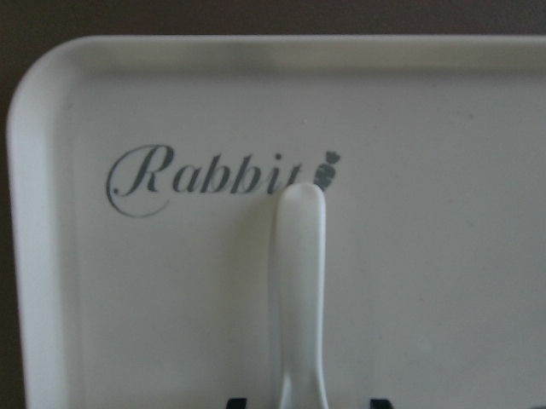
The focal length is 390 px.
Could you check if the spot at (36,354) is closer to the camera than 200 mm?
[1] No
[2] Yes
2
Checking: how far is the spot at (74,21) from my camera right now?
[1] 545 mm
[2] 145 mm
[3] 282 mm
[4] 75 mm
2
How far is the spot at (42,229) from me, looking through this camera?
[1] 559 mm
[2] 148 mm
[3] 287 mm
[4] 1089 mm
2
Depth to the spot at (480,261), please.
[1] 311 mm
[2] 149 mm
2
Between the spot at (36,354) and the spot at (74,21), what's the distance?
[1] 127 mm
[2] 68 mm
1
